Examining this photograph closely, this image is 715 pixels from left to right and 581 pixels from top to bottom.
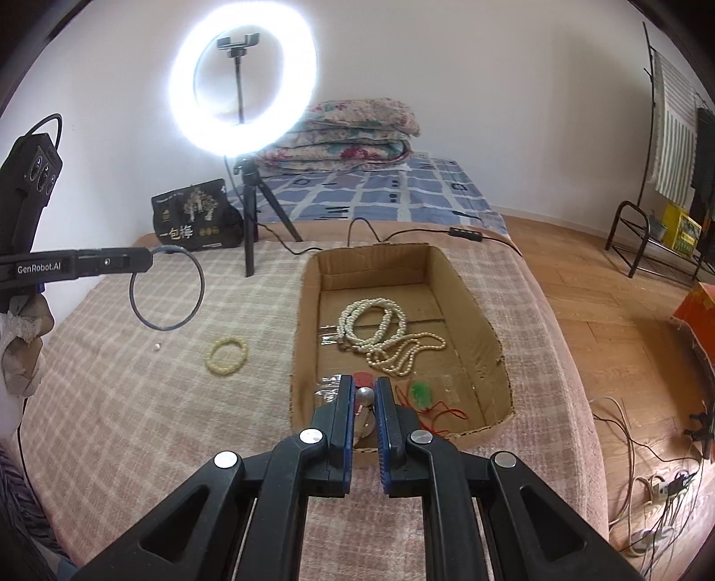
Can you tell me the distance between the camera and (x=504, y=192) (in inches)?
55.79

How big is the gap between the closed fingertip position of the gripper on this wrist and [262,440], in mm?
156

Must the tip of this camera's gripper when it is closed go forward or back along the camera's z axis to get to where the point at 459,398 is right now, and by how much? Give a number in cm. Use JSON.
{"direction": "forward", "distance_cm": 11.1}

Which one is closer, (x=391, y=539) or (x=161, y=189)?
(x=391, y=539)

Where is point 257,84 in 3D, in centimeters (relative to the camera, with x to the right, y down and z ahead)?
(-15.9, -35.1, 29.6)

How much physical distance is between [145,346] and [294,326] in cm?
24.0

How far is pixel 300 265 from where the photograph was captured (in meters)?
0.449

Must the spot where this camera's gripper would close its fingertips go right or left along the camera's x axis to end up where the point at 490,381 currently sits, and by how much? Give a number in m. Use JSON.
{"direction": "right", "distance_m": 0.117}

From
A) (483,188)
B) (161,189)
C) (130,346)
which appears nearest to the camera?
(130,346)

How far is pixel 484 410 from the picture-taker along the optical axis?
0.223m

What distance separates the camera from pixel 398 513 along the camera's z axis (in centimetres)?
17.1

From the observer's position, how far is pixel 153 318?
361mm

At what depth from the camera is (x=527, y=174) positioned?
129.4cm

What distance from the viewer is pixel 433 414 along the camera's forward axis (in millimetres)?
231

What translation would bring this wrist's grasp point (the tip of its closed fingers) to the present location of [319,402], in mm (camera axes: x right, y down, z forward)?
(-40, 51, 120)

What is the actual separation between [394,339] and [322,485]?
0.795 feet

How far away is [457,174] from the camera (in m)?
1.048

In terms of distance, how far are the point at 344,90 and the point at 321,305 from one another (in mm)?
1485

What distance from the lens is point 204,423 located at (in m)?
0.233

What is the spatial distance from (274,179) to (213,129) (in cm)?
76.9

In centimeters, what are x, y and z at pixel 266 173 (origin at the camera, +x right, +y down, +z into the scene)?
(-42.5, -61.9, 108.1)

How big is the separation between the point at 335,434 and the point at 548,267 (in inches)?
52.07

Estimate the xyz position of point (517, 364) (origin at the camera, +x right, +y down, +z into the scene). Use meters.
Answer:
(0.176, 0.061, 0.268)

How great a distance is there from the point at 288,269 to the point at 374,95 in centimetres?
136.7

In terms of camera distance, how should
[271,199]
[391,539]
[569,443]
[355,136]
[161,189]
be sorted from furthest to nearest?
1. [355,136]
2. [161,189]
3. [271,199]
4. [569,443]
5. [391,539]

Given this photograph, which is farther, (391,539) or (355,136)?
(355,136)
